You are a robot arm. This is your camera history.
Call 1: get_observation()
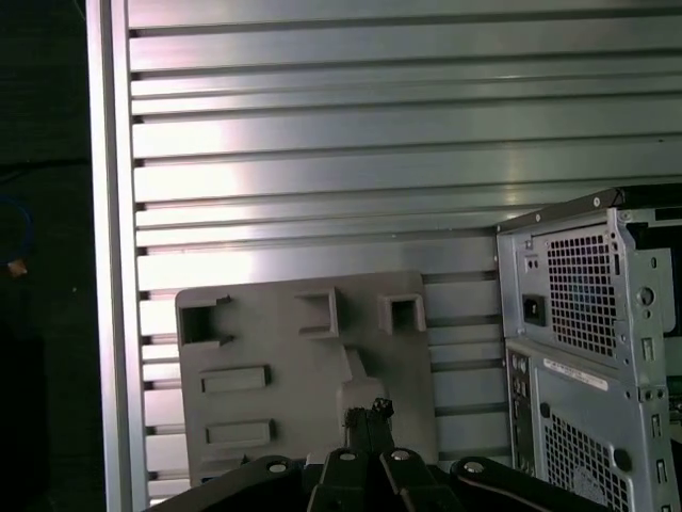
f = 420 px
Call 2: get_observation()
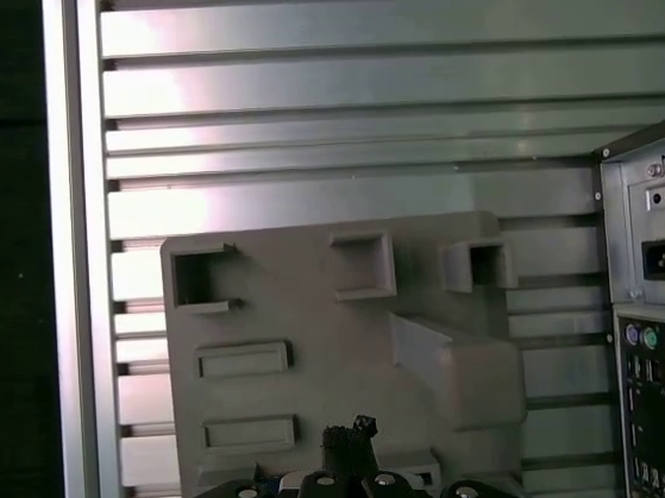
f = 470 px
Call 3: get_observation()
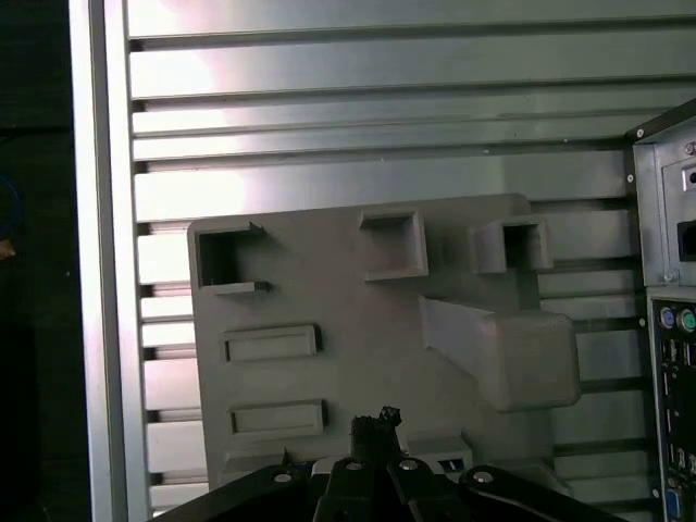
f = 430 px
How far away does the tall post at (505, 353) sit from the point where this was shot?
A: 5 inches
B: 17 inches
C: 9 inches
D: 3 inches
A
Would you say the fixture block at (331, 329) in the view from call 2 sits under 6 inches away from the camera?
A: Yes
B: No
B
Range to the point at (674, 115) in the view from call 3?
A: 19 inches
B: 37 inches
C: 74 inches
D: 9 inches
D
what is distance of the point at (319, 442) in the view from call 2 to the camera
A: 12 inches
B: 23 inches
A
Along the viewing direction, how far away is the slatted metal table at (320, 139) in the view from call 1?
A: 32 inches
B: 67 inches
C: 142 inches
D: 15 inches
D
